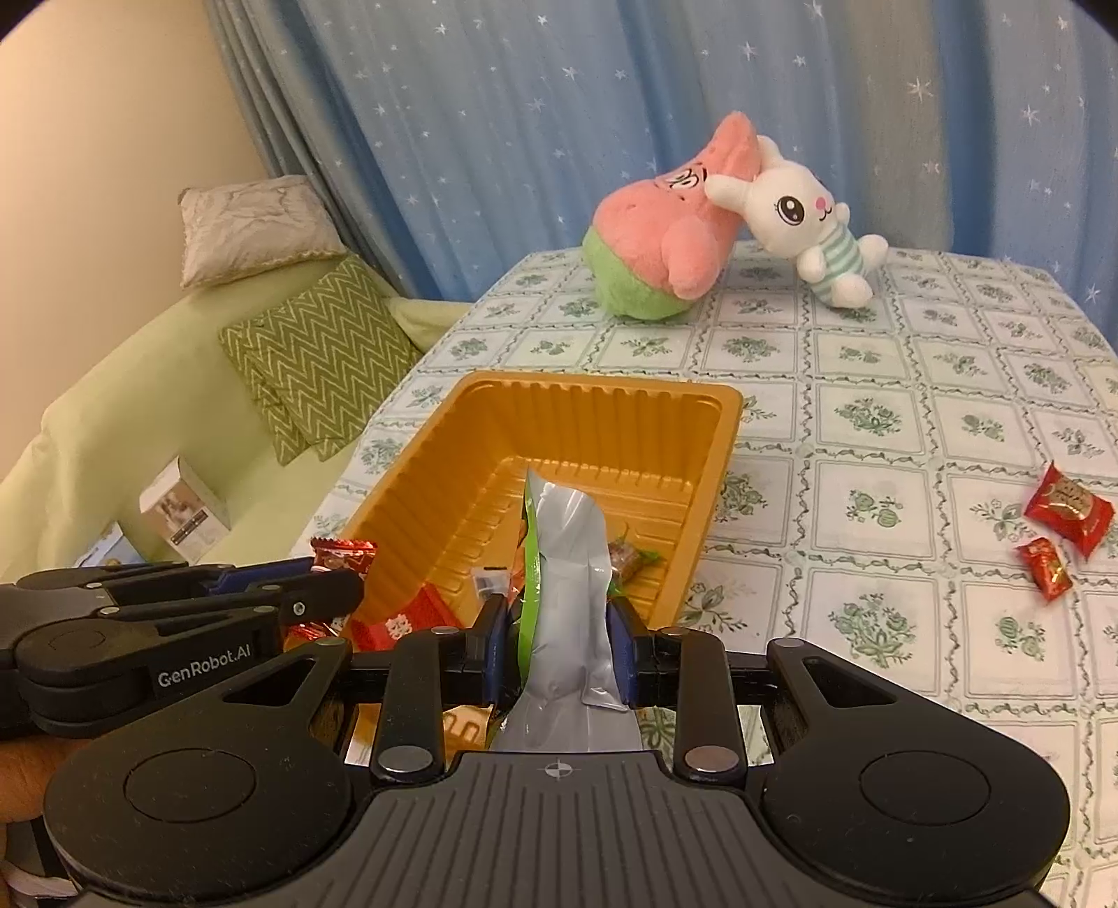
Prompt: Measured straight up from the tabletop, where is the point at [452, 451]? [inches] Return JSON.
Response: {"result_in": 1.6}

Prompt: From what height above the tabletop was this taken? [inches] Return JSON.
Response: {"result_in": 10.4}

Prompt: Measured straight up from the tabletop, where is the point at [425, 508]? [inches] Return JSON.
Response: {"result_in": 1.2}

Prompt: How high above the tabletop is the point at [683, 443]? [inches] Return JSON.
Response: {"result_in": 1.1}

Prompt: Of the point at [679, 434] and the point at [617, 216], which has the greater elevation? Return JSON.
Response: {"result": "point at [617, 216]"}

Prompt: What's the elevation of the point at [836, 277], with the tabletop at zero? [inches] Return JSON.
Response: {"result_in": 1.5}

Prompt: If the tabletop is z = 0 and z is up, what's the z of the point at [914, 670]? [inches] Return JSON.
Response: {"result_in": 0.0}

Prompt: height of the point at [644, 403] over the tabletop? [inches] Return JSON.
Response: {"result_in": 2.0}

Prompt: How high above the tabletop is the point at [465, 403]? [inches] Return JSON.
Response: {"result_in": 2.2}

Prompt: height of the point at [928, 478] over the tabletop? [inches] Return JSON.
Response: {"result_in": 0.0}

